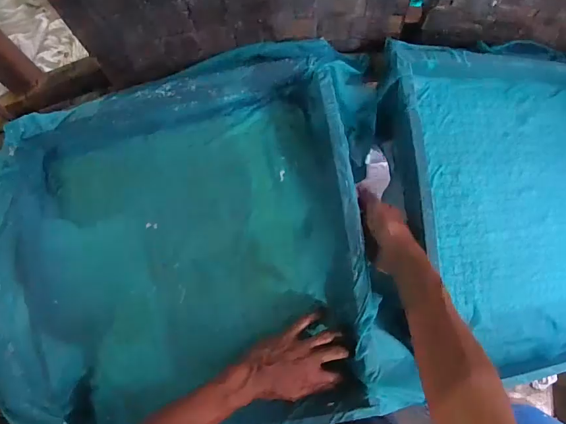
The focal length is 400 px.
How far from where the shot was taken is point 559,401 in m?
1.117

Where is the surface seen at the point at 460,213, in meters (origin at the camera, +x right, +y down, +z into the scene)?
(0.277, -0.004, 0.588)

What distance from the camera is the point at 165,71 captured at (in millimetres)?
597

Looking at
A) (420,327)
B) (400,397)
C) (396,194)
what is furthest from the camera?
(396,194)

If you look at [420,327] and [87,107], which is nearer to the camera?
[420,327]

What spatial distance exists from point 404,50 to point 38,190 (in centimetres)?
60.5

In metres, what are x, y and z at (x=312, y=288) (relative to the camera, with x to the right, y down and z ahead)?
(0.044, 0.111, 0.582)

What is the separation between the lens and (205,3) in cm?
48.1

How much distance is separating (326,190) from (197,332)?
0.932 ft

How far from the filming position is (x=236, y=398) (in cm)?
46.0

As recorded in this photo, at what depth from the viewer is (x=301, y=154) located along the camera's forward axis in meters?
0.598

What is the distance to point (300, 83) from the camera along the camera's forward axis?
1.977 feet

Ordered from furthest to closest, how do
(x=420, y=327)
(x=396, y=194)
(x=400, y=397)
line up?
1. (x=396, y=194)
2. (x=400, y=397)
3. (x=420, y=327)

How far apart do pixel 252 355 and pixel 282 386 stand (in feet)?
0.193

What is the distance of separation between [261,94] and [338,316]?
13.87 inches

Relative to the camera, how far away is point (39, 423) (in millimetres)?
498

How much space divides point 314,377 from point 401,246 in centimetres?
22.2

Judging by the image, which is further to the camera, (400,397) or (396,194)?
(396,194)

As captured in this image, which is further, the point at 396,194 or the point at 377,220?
the point at 396,194

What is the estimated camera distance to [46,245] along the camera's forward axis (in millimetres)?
558

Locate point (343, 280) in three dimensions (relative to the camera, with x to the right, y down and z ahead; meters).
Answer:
(0.083, 0.094, 0.546)

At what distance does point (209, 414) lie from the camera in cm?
42.4

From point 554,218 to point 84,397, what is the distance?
84.6cm
